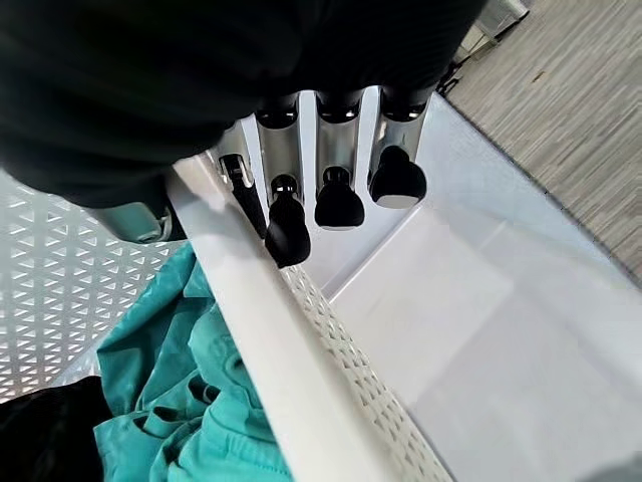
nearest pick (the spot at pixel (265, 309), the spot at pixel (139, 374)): the spot at pixel (265, 309)
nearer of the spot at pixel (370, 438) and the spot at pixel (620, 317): the spot at pixel (370, 438)
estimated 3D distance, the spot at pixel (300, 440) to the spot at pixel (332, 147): 10.0 centimeters
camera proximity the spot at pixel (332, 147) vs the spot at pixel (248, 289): the spot at pixel (248, 289)
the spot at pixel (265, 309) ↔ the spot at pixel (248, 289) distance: 0.6 centimeters
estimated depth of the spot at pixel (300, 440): 5.2 centimeters
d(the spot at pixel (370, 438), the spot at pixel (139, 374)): 19.6 centimeters
